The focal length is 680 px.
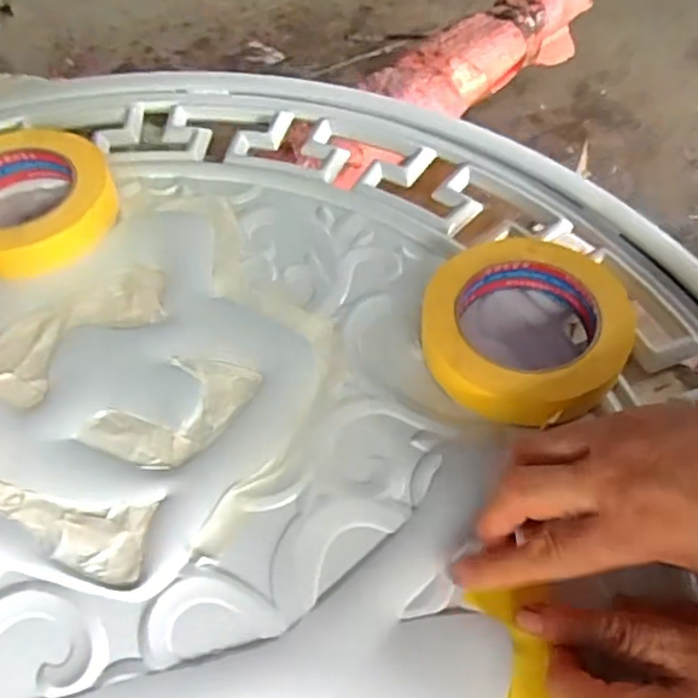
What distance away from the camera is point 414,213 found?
0.471 m

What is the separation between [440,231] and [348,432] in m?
0.170

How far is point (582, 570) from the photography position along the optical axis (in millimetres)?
283

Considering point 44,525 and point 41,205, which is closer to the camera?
point 44,525

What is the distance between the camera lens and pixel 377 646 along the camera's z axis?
30.0 centimetres

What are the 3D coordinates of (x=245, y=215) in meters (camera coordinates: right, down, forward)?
(-0.071, -0.091, 0.478)

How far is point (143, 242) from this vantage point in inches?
18.31

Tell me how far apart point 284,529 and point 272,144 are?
0.309 meters

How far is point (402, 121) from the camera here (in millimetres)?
524

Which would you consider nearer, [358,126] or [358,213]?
[358,213]

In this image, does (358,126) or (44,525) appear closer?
(44,525)

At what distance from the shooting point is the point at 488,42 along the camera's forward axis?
0.806 m

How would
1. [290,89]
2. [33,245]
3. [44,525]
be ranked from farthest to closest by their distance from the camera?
[290,89] → [33,245] → [44,525]

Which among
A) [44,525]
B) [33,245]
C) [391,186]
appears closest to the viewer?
[44,525]

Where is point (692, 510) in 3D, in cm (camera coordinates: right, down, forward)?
(13.7, 6.4, 26.4)

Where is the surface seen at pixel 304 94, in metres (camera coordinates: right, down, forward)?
(-0.034, -0.200, 0.553)

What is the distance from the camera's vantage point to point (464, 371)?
360 millimetres

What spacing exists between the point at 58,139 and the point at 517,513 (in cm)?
39.4

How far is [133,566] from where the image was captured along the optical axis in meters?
0.332

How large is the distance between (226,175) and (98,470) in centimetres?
23.9

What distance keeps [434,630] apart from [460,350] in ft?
0.471

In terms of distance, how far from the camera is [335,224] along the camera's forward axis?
47.0 centimetres

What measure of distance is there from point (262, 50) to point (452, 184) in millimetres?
2008
